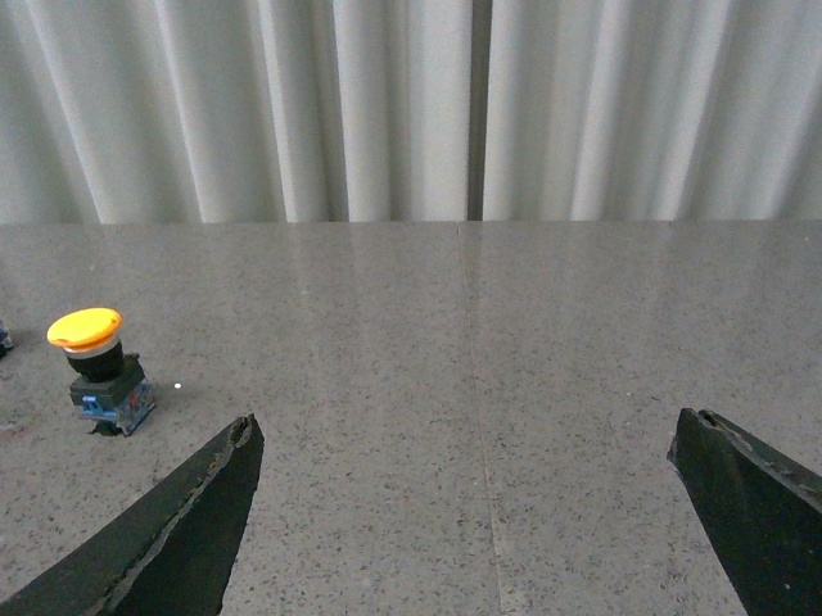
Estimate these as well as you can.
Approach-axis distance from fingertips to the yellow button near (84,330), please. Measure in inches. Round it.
7

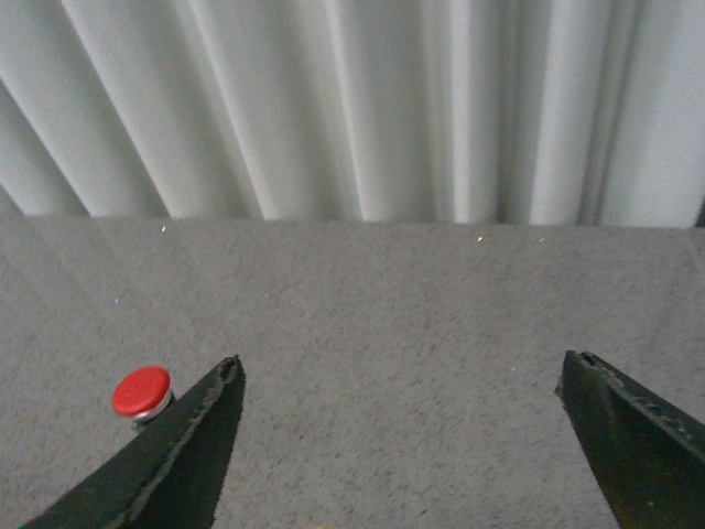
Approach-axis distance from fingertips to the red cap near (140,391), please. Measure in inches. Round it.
6

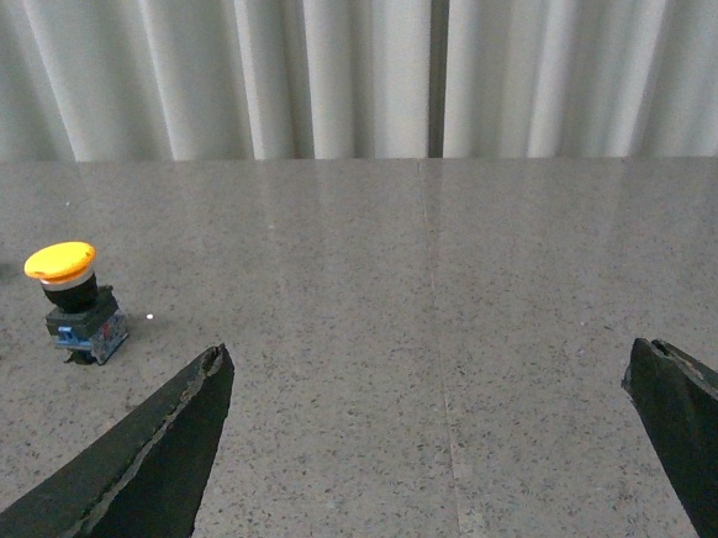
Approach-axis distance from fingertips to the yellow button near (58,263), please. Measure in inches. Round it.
7

